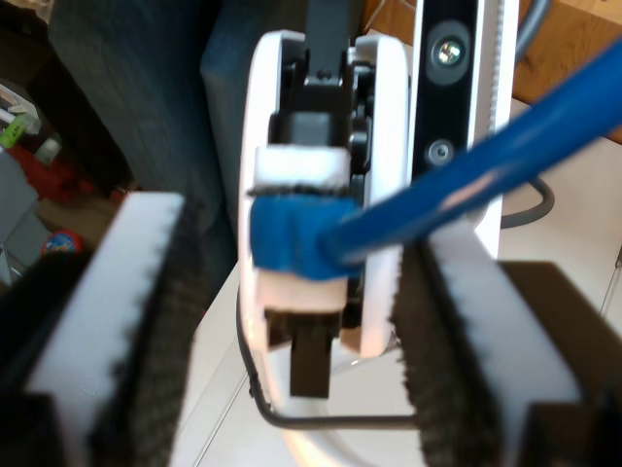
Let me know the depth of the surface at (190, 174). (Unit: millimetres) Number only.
1236
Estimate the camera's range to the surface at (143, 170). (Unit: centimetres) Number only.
118.5
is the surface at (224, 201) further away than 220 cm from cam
No
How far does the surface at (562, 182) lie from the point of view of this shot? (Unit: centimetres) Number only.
175.2
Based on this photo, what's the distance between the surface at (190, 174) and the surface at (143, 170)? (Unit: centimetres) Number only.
9.6
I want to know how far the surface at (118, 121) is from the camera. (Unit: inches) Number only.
40.1
